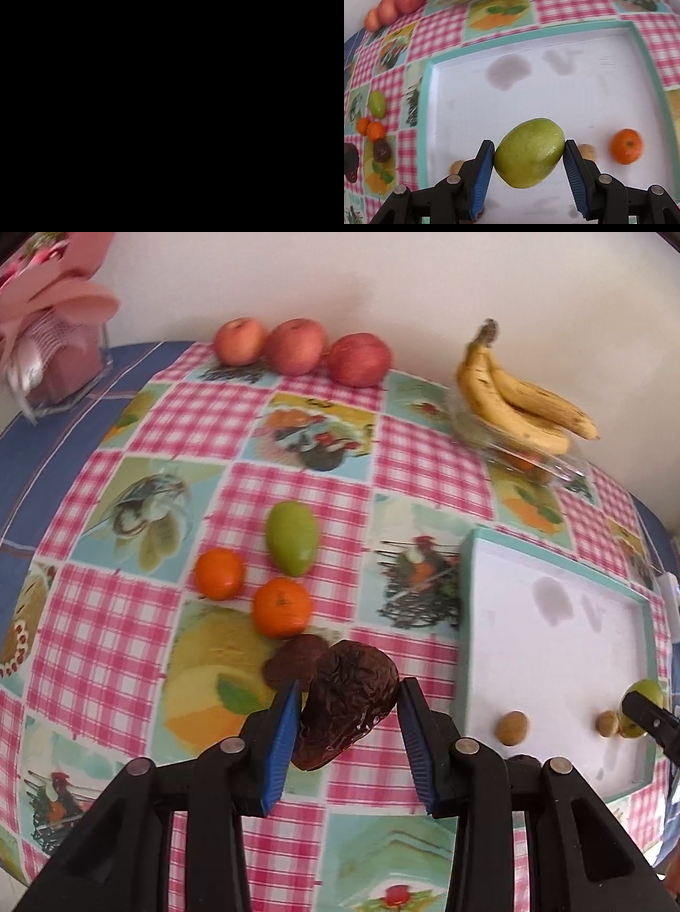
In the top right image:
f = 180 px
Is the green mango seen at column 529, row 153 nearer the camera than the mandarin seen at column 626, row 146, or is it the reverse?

the green mango

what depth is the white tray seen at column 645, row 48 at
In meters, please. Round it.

~0.18 m

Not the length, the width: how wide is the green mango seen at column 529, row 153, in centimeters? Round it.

~5 cm

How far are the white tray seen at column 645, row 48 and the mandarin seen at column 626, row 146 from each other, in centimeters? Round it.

~12 cm

